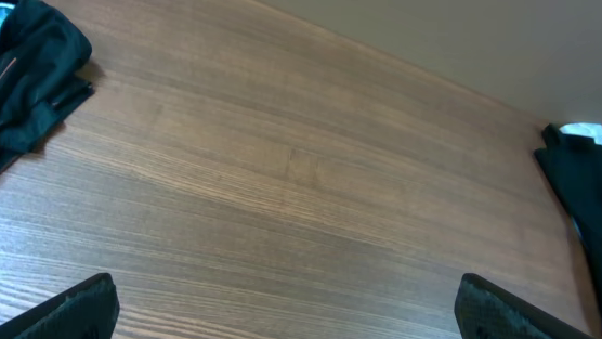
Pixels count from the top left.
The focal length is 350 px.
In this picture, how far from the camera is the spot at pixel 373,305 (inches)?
15 inches
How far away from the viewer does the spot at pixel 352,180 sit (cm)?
46 centimetres
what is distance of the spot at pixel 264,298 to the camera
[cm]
34 centimetres
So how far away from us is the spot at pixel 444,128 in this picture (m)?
0.60 metres
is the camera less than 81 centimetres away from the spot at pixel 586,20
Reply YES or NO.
YES
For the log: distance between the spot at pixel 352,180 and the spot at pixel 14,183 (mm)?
360 millimetres
